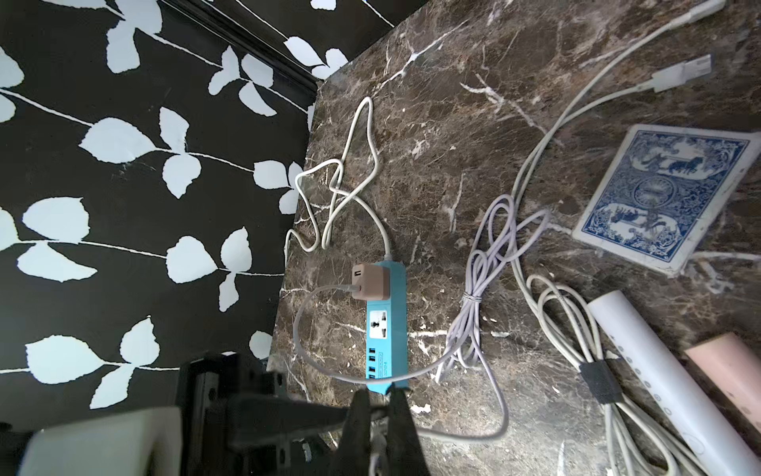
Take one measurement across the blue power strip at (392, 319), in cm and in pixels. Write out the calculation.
True size: about 5.5 cm
Opposite edges: (367, 319), (406, 319)
Size in the image = 406 - 367 = 39 px
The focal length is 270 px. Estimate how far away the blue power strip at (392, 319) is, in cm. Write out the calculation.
Distance = focal length * true size / size in the image = 270 * 5.5 / 39 = 38.1 cm
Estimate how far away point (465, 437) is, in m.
0.277
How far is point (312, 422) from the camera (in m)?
0.129
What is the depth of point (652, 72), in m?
0.217
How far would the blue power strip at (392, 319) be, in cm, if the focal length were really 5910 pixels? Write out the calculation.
Distance = focal length * true size / size in the image = 5910 * 5.5 / 39 = 833.5 cm
